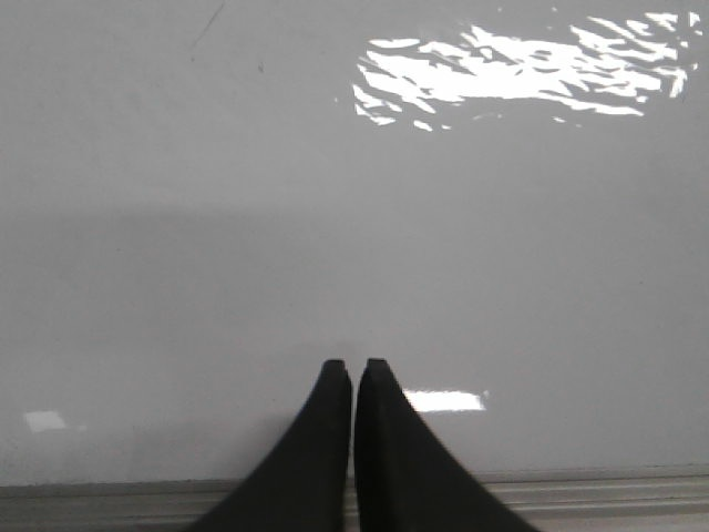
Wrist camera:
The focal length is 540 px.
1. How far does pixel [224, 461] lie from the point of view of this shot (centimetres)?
approx. 14.7 centimetres
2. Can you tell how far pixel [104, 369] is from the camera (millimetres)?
approx. 150 millimetres
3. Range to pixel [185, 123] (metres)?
approx. 0.158 metres
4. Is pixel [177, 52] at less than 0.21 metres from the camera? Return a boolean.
true
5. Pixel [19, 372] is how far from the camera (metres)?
approx. 0.148 metres
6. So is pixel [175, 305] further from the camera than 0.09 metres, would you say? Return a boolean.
true
